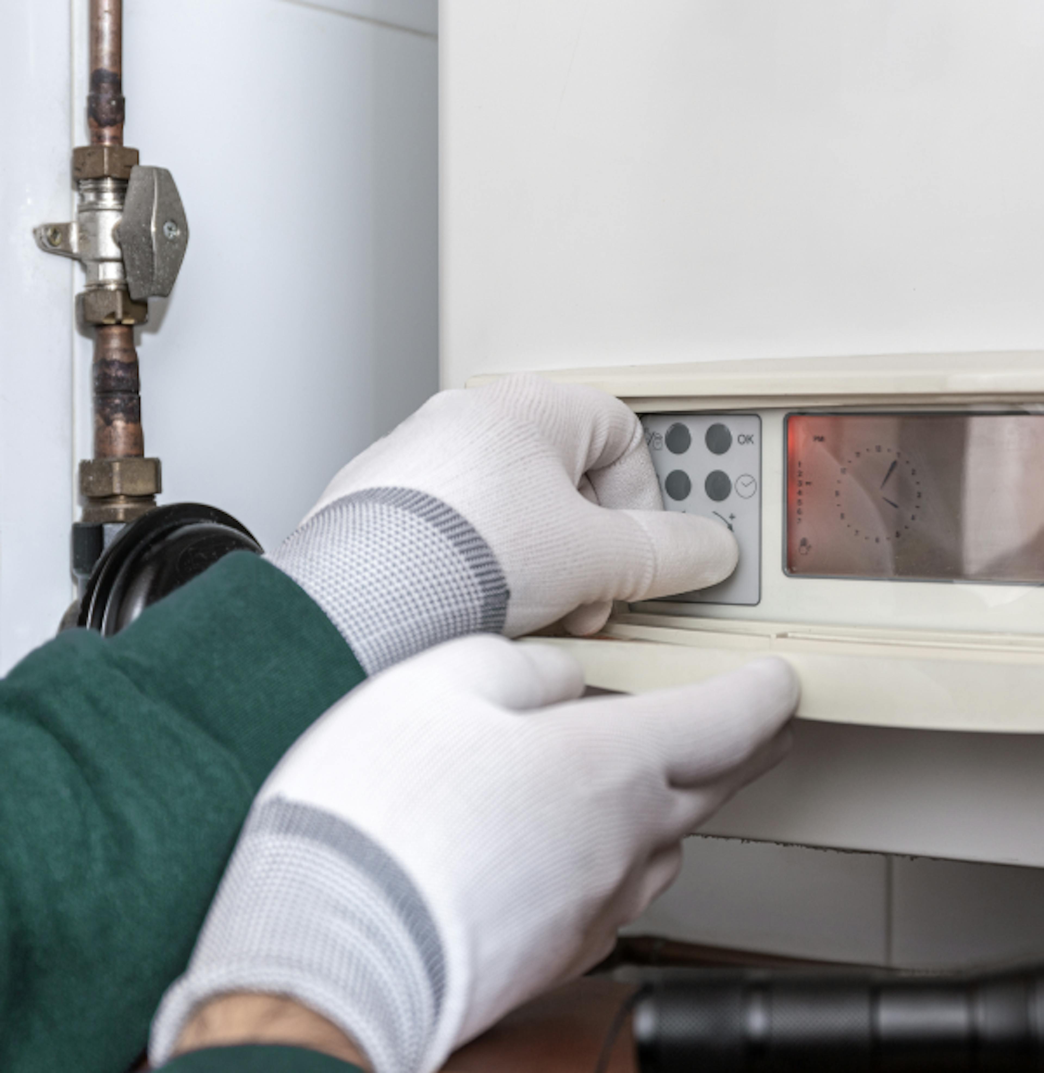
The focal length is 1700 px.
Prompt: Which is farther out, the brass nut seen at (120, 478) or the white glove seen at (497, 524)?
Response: Farther: the brass nut

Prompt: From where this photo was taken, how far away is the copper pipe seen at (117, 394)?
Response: About 71.8 cm.

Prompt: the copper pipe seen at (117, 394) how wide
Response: The copper pipe seen at (117, 394): about 1.9 cm.

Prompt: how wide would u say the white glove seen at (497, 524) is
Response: Looks like 8.1 cm.

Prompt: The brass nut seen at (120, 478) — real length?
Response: Best guess, 3.4 cm.

